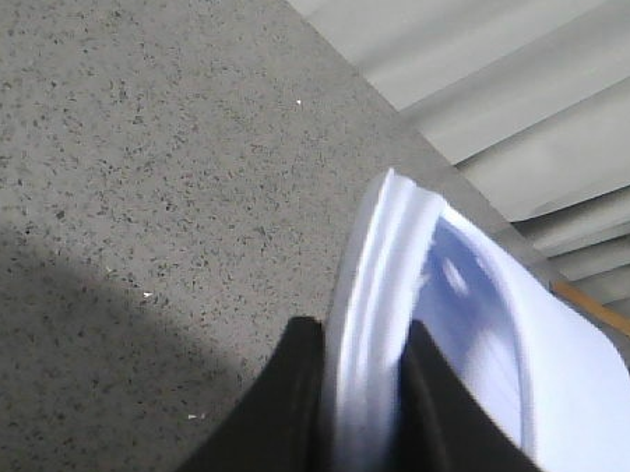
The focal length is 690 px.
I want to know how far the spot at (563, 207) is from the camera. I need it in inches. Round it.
Judging by eye, the spot at (563, 207) is 36 inches from the camera.
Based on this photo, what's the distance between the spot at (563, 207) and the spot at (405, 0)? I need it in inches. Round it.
Measured in 3D, the distance from the spot at (563, 207) to the spot at (405, 0) is 18 inches.
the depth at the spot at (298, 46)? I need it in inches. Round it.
The spot at (298, 46) has a depth from the camera of 22 inches.
